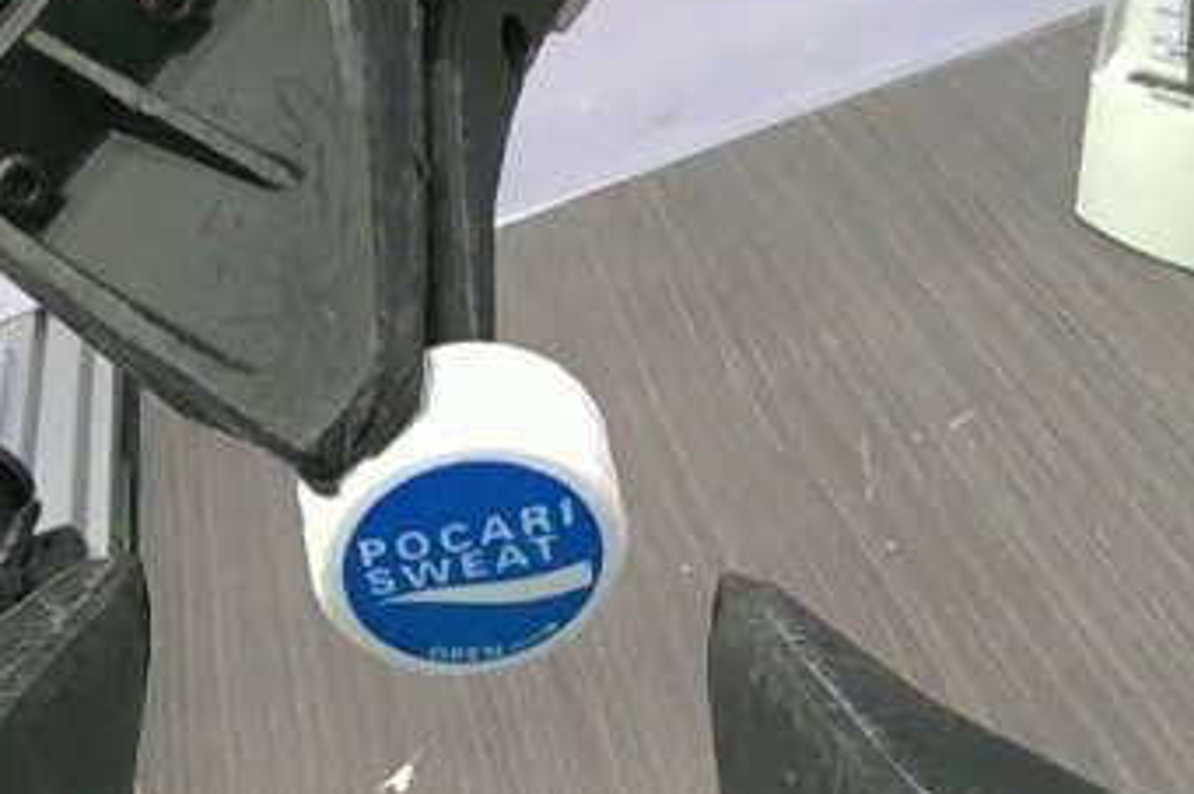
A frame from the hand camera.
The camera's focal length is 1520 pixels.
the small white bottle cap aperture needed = 3.3cm
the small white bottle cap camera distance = 13.8cm
